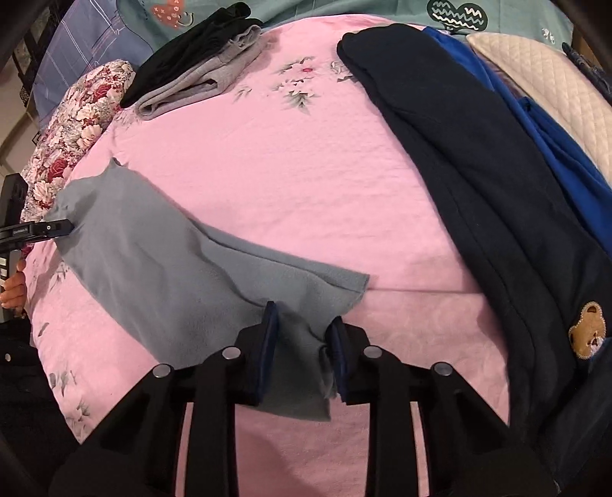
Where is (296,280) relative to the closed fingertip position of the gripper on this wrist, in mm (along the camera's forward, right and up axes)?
(13, -5, 18)

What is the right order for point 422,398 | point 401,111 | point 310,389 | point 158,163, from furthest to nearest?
point 158,163 → point 401,111 → point 310,389 → point 422,398

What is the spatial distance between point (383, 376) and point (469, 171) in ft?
0.558

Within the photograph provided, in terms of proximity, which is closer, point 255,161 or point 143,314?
point 143,314

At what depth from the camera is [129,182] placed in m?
0.219

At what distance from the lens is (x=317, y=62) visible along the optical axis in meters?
0.285

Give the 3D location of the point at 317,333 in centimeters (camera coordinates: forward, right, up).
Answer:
(12.0, 0.8, -4.4)

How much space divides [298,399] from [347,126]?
230 millimetres

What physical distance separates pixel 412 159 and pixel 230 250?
6.37 inches

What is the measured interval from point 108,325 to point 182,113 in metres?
0.345

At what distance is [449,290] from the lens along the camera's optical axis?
121 mm

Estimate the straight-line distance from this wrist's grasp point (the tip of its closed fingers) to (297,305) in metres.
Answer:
0.008

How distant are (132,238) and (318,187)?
0.621 ft

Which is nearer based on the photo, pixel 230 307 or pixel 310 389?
pixel 310 389

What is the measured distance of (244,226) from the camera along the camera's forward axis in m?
0.170

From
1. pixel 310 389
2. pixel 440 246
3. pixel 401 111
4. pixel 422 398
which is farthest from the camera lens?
pixel 401 111

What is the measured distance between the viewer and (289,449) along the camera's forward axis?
3.49 inches

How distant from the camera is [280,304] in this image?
13.6cm

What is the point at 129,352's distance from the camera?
0.447 ft

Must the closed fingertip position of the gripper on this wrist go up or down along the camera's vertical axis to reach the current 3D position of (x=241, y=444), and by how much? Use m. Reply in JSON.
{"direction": "down", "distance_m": 0.071}

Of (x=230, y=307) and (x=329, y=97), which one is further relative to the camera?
(x=329, y=97)

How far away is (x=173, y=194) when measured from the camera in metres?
0.214

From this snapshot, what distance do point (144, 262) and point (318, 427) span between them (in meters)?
0.191

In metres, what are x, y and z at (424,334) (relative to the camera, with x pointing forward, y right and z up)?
(0.111, 0.066, -0.046)

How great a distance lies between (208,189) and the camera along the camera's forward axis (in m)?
0.202

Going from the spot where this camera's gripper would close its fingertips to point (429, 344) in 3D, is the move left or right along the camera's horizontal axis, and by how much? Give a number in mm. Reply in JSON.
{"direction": "right", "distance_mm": 67}

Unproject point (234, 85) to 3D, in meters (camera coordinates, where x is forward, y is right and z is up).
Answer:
(0.305, -0.112, 0.269)
